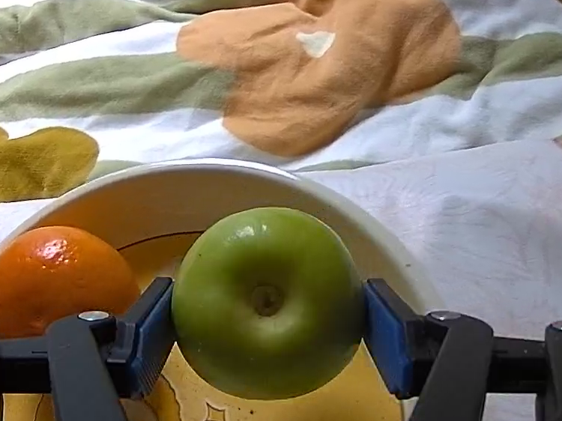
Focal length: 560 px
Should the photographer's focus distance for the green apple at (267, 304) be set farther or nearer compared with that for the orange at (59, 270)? Nearer
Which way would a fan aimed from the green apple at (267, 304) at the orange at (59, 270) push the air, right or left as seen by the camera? Left
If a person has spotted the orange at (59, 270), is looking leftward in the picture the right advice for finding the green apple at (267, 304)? No
